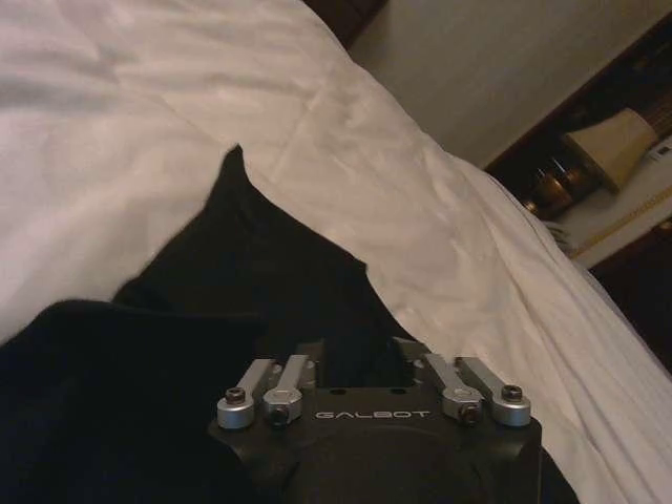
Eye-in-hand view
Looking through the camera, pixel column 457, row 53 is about 311 cm away.
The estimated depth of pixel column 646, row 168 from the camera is 225 cm.
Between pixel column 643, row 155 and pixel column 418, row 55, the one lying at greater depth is pixel column 418, row 55.
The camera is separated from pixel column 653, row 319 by 171 cm.
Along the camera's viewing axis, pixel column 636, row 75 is 292 cm out.
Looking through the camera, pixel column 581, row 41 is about 304 cm away.
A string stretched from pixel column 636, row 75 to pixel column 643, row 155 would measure 119 cm.
